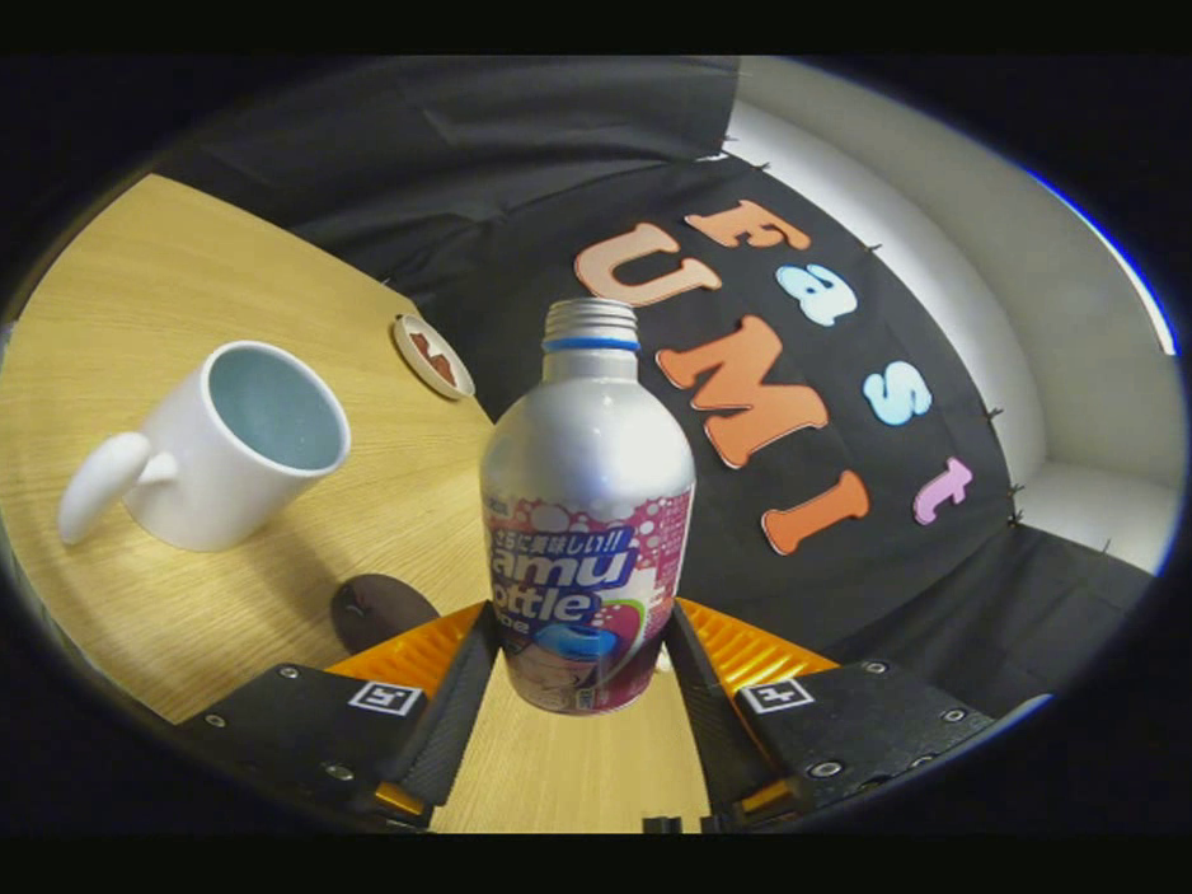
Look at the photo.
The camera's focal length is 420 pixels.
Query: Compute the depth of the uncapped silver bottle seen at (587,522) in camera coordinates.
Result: 10.3 centimetres
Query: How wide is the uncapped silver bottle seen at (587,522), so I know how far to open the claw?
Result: 6.0 centimetres
